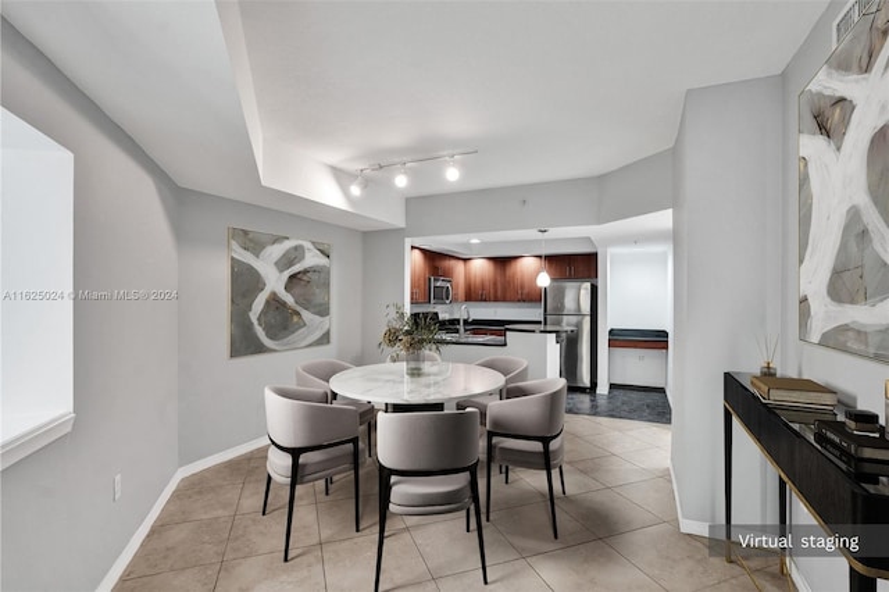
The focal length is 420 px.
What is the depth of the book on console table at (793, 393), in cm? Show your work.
Endpoints: (753, 388), (837, 394)
Actual span ≈ 32.4 cm
Span in the image = sqrt((837 - 753)^2 + (394 - 388)^2) = 84 px
Distance from the camera = focal length * actual span / span in the image = 420 * 32.4 / 84 = 162.0 cm
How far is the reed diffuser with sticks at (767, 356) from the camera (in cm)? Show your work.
Endpoints: (768, 335), (768, 376)
Actual span ≈ 22.5 cm
Span in the image = 376 - 335 = 41 px
Distance from the camera = focal length * actual span / span in the image = 420 * 22.5 / 41 = 230.5 cm
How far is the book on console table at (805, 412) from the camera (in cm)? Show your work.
Endpoints: (771, 410), (837, 414)
Actual span ≈ 24.1 cm
Span in the image = sqrt((837 - 771)^2 + (414 - 410)^2) = 66 px
Distance from the camera = focal length * actual span / span in the image = 420 * 24.1 / 66 = 153.4 cm
